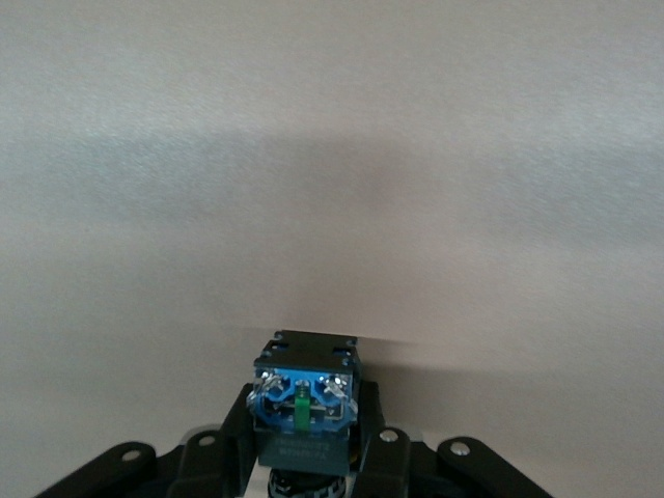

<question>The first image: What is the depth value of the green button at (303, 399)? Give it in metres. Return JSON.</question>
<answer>{"value_m": 0.127}</answer>
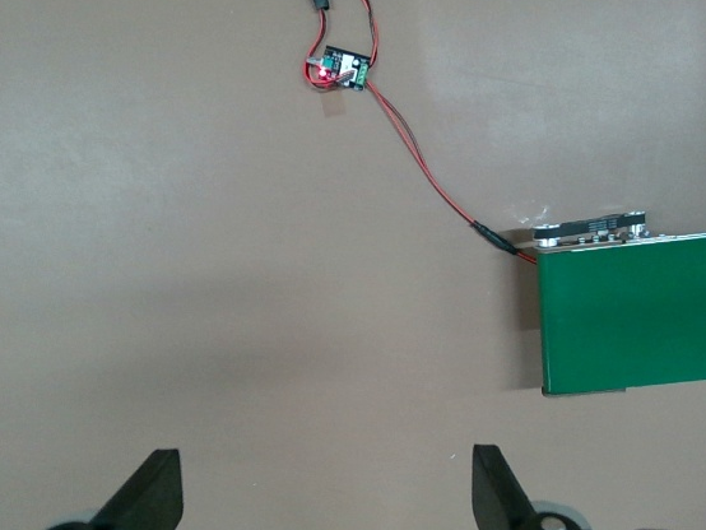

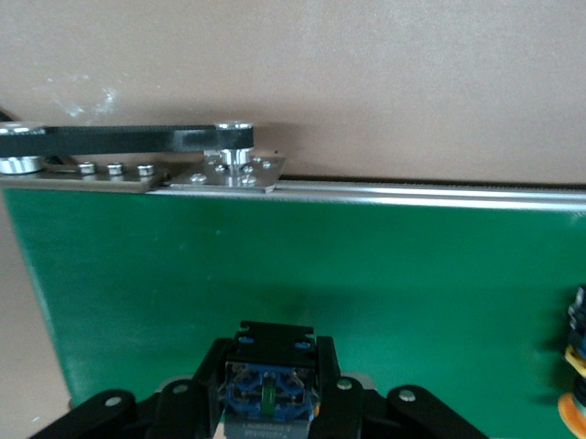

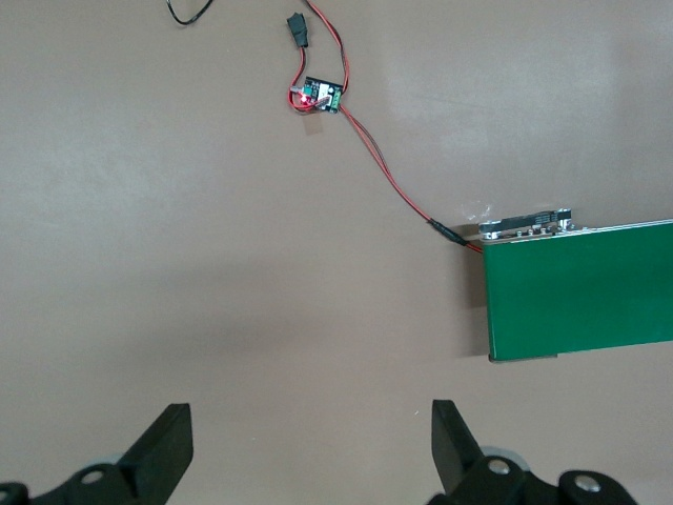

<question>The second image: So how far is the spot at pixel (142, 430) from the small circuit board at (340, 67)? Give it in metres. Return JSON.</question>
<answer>{"value_m": 0.489}</answer>
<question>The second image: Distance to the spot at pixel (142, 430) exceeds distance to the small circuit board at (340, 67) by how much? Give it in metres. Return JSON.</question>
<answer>{"value_m": 0.089}</answer>
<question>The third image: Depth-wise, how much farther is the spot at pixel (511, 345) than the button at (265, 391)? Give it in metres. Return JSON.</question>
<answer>{"value_m": 0.053}</answer>
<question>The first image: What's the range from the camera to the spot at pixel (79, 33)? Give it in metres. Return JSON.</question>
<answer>{"value_m": 0.141}</answer>
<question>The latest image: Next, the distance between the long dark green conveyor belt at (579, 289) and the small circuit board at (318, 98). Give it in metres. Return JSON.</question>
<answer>{"value_m": 0.400}</answer>
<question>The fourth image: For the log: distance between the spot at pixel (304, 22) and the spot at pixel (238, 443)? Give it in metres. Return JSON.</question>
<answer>{"value_m": 0.597}</answer>
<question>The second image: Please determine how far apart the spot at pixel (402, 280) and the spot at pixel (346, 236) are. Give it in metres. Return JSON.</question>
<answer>{"value_m": 0.081}</answer>
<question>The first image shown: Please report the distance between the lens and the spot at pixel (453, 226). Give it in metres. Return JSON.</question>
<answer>{"value_m": 0.138}</answer>
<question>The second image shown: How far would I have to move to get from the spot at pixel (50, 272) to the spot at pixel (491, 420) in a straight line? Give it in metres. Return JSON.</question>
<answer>{"value_m": 0.551}</answer>
